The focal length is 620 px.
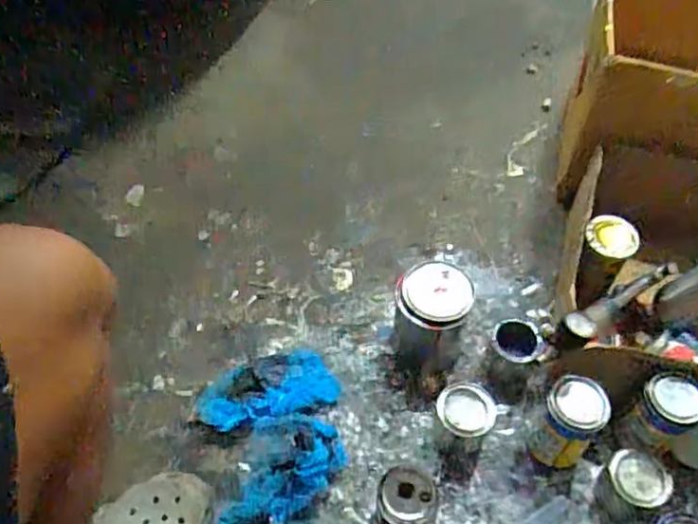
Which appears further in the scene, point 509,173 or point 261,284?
point 509,173

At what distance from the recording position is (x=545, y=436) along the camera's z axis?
79.3 cm

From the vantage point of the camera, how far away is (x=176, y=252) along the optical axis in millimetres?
1017

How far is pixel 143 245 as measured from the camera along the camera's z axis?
102.9 cm

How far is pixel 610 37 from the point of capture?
0.905 m

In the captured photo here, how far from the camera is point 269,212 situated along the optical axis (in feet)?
3.609

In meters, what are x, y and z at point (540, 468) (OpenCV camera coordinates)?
(0.249, 0.268, 0.790)

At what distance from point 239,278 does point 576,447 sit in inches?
21.70

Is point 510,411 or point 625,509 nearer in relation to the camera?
point 625,509

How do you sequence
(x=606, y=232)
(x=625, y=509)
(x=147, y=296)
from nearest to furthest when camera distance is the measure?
(x=625, y=509) < (x=606, y=232) < (x=147, y=296)

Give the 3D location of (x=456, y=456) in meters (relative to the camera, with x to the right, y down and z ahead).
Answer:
(0.143, 0.257, 0.812)

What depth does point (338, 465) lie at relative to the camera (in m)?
0.798

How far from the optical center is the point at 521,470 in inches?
31.16

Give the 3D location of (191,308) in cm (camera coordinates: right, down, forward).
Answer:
(-23.9, 7.1, 94.7)

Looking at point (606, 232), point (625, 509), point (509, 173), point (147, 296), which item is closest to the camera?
point (625, 509)

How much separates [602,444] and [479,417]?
0.161 metres

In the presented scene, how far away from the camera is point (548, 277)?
96.8 centimetres

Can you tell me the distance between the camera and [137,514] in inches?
28.92

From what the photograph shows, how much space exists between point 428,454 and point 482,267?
1.089ft

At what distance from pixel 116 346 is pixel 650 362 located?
2.398 feet

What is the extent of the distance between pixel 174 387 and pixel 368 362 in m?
0.276

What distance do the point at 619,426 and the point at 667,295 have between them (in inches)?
8.93

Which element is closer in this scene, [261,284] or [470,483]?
[470,483]
